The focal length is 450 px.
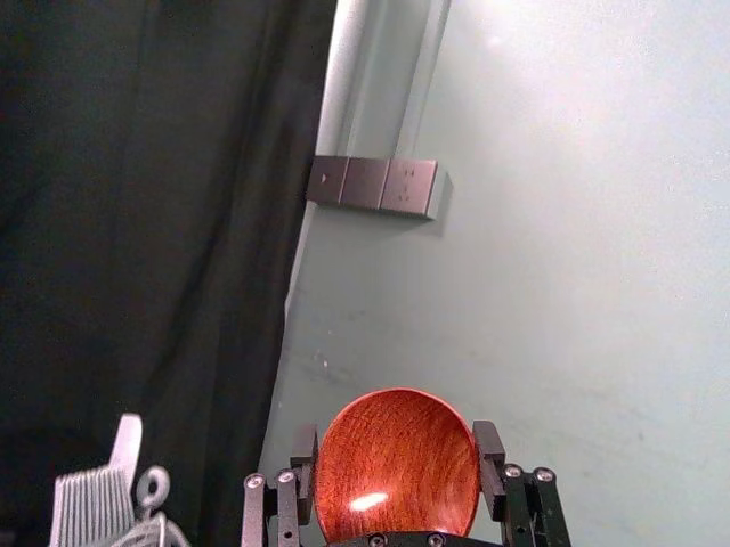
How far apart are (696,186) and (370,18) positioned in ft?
2.019

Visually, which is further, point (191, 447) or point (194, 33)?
point (191, 447)

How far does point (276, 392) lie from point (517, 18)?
77.4cm

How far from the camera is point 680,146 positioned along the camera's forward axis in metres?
0.550

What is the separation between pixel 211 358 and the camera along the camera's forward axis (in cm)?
83.5

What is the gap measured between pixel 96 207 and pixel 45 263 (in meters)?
0.108

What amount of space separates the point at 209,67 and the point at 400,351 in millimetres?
562

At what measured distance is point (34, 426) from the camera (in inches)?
27.45

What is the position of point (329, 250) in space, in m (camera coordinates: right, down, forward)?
(-0.066, -0.046, 0.848)

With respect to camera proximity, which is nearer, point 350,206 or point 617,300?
point 617,300

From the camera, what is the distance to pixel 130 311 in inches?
29.28

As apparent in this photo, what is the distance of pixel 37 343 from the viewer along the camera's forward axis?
67.2cm

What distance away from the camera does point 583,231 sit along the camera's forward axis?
603 millimetres

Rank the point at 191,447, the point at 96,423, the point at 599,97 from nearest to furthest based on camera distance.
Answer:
the point at 599,97 → the point at 96,423 → the point at 191,447

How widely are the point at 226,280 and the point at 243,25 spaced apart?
438mm

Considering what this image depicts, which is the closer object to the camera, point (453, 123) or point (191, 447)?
point (453, 123)

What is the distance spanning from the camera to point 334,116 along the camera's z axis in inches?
33.20

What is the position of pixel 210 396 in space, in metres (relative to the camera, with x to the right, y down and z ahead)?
(-0.292, 0.231, 0.850)

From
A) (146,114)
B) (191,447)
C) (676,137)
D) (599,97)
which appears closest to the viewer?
(676,137)

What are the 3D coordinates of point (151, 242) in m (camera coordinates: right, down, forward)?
(-0.351, -0.054, 0.736)

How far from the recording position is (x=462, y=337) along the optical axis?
68.4 cm

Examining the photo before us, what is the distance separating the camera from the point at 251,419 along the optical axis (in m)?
0.848

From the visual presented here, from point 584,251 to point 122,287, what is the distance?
2.305 ft
